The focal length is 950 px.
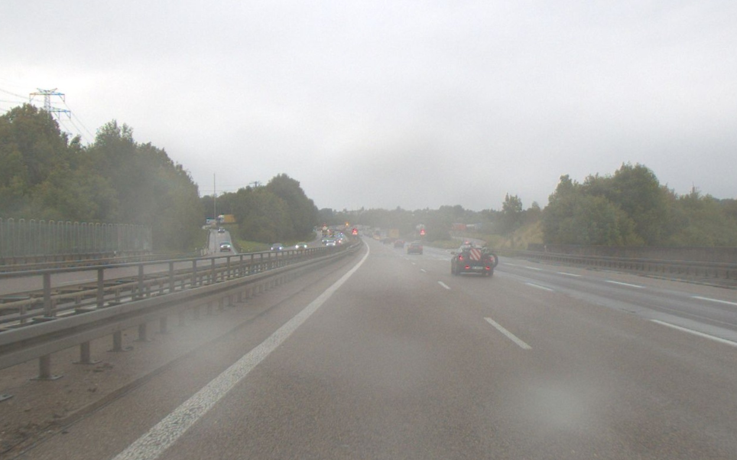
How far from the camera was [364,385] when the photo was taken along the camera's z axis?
10.7 meters

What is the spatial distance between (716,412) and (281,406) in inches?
166

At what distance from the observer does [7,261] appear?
211 feet

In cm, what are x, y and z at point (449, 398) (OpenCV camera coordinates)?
(83, 165, 977)

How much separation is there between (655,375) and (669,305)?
14.8 metres

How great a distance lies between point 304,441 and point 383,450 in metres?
0.71

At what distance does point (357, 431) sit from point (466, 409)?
1572mm

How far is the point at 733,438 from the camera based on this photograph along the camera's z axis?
7899mm

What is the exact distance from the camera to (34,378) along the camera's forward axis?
1033cm

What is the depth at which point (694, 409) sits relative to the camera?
921 centimetres

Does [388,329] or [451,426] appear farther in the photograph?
[388,329]

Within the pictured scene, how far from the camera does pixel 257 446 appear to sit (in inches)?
293

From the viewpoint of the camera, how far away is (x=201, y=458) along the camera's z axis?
7051 mm

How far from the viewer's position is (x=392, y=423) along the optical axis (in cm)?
835

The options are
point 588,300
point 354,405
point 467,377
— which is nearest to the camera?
point 354,405

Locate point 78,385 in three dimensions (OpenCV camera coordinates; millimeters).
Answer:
(-2991, 1535, 9982)

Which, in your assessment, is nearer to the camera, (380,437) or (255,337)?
(380,437)

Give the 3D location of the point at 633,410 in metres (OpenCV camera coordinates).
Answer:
(2.59, 1.68, 9.19)

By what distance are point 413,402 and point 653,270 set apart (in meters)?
46.8

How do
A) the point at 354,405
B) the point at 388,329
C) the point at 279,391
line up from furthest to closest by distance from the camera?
the point at 388,329, the point at 279,391, the point at 354,405

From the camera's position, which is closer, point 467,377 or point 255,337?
point 467,377

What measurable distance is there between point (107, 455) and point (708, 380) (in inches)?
287

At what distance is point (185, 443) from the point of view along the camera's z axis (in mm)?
7543
